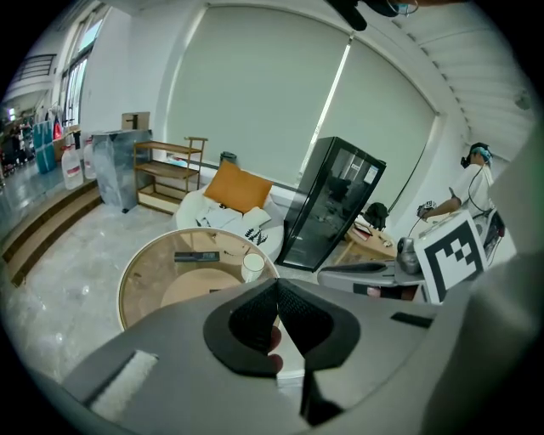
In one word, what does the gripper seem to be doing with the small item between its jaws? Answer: Grasping
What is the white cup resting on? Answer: The round table
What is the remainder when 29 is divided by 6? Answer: The remainder is 5, because 6 times 4 is 24.
Let me check the distance from the cup located at (252, 267) to the spot at pixel (265, 200). (in mm) Leave out the unit. Answer: 848
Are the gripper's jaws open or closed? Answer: Partly open
